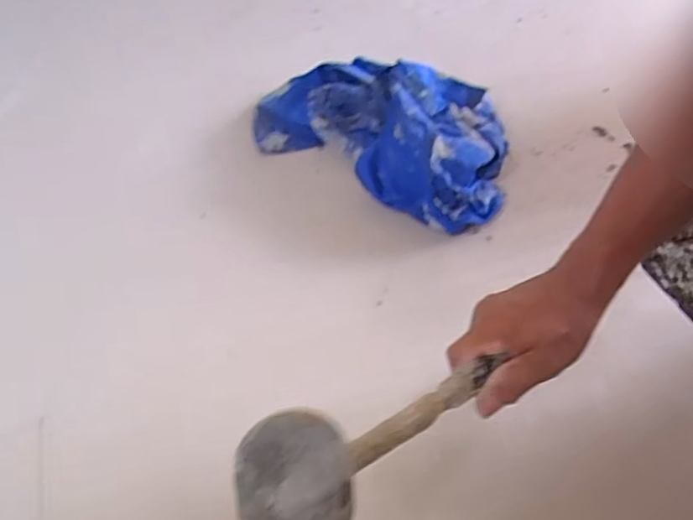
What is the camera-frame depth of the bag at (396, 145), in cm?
71.6
